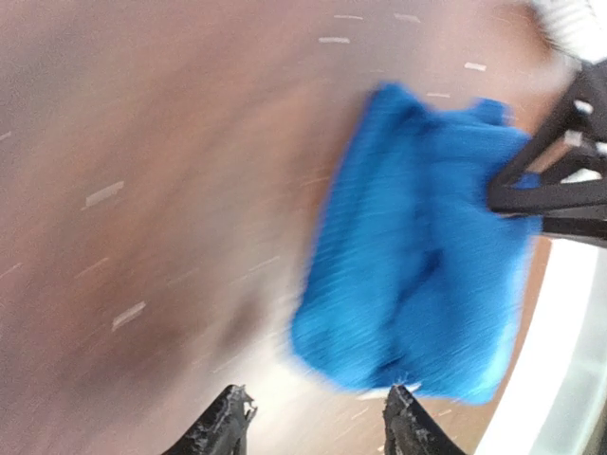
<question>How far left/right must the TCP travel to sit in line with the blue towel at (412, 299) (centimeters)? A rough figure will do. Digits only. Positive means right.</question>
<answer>+4</answer>
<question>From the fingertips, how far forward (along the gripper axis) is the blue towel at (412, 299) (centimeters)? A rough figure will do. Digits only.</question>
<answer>5</answer>
